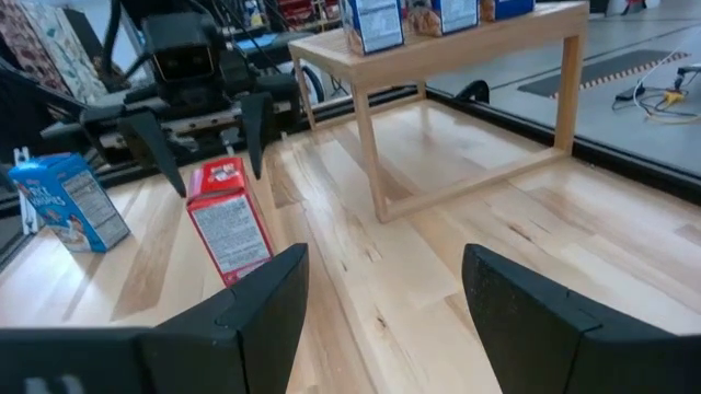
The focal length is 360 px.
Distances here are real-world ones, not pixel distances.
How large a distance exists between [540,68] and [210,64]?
3.723 m

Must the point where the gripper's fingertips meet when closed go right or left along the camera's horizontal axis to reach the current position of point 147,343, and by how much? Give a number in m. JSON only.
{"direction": "left", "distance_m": 0.032}

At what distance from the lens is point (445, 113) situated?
2.180ft

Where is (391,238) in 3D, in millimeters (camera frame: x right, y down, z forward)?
(39, 39, 355)

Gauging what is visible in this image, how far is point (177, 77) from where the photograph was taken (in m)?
0.302

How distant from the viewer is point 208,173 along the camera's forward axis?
28.2cm

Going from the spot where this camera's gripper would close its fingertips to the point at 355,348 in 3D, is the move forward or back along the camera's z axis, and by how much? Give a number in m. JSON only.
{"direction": "forward", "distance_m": 0.144}

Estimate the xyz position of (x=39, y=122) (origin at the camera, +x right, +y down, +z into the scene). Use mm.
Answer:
(-559, -138, 622)

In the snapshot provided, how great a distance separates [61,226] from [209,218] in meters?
0.344

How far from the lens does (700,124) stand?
83.06 inches

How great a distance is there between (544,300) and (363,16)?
1.045 ft

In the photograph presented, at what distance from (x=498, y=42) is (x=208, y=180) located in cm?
30.5

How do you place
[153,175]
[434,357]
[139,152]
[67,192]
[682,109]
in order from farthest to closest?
1. [682,109]
2. [153,175]
3. [67,192]
4. [139,152]
5. [434,357]

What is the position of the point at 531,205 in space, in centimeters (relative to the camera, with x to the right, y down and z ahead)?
(18.5, 0.6, 36.2)

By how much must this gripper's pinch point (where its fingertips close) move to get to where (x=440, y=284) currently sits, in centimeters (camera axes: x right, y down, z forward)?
(6.2, 5.2, 18.3)

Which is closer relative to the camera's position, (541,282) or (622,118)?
(541,282)

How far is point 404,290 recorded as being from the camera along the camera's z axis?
0.959 ft

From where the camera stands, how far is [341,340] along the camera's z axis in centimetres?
26.0

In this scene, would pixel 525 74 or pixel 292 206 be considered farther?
pixel 525 74

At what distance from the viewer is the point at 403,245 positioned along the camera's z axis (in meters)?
0.341

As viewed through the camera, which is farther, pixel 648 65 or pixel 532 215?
pixel 648 65

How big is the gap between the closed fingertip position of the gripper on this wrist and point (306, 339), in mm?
186

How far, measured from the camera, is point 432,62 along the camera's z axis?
33.8 cm

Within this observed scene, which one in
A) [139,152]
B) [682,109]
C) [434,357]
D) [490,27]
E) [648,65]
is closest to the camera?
[434,357]

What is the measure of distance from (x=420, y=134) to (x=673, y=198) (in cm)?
34.8

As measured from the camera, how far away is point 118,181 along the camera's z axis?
0.684 meters

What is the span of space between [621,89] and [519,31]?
326.9 centimetres
